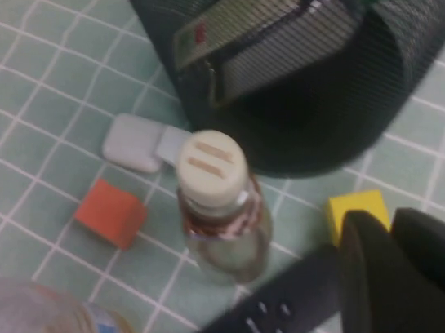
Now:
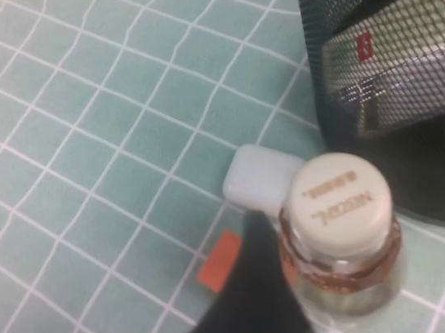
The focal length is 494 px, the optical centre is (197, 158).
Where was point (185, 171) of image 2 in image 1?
[73, 137]
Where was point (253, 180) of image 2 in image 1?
[125, 140]
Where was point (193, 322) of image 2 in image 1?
[77, 258]
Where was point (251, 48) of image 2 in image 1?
[127, 35]
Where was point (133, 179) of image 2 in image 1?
[28, 143]
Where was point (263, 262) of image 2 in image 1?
on the gripper
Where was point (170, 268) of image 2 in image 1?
[58, 214]
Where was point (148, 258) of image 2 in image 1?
[39, 207]
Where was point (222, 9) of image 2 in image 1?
[107, 3]
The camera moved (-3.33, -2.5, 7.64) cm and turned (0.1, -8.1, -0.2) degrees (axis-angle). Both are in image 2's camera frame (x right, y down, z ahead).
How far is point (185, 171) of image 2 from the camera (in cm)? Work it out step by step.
In image 1: (73, 137)
Lens distortion: small
With the camera's turn undone = (73, 137) rotated by (-0.1, 8.1, 0.2) degrees = (145, 138)
Shift in x = 145 - 185 = -40 px
Pixels from centre = 145 - 197 = -52 px
Depth = (focal length * move right - pixels from centre * move ahead) / shift = (494 * (-3.33) - (-52) * 7.64) / (-40) = (-1645.02 - (-397.28)) / (-40) = -1247.74 / (-40) = 31.2 cm
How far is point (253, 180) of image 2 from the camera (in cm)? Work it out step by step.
In image 1: (125, 140)
Lens distortion: small
With the camera's turn undone = (125, 140) rotated by (-0.1, 8.1, 0.2) degrees = (195, 141)
Shift in x = 195 - 253 = -58 px
Pixels from centre = 195 - 197 = -2 px
Depth = (focal length * move right - pixels from centre * move ahead) / shift = (494 * (-3.33) - (-2) * 7.64) / (-58) = (-1645.02 - (-15.28)) / (-58) = -1629.74 / (-58) = 28.1 cm
